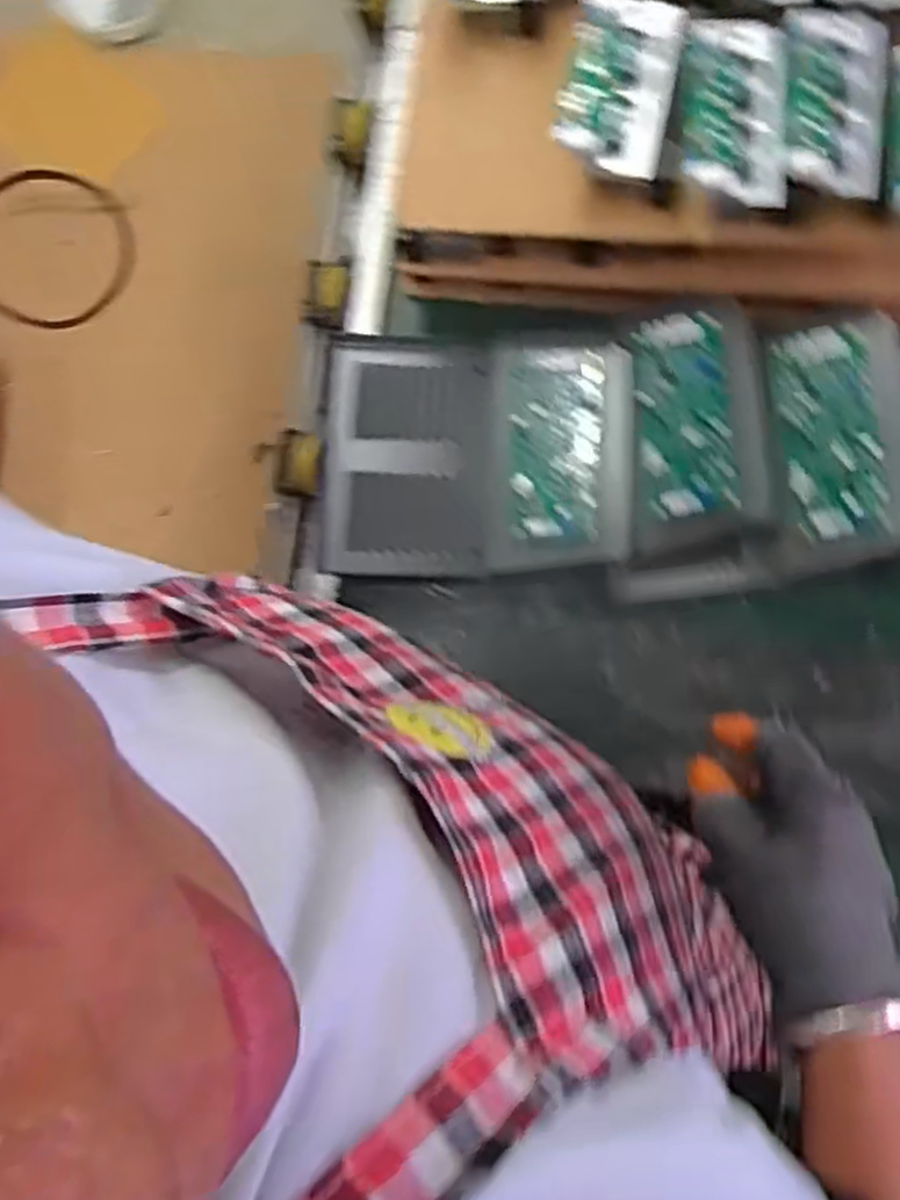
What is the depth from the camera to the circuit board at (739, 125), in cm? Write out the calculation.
Edge pixels: (739, 19), (744, 207)
True size across the line of sight: about 11.8 cm
Size in pixels = sqrt((744 - 739)^2 + (207 - 19)^2) = 188 px
Focal length: about 890 px
Distance = focal length * true size / size in pixels = 890 * 11.8 / 188 = 55.9 cm
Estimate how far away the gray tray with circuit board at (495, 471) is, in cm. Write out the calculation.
Edge pixels: (322, 456), (631, 456)
True size across the line of sight: about 22.4 cm
Size in pixels = 631 - 322 = 309 px
Distance = focal length * true size / size in pixels = 890 * 22.4 / 309 = 64.5 cm
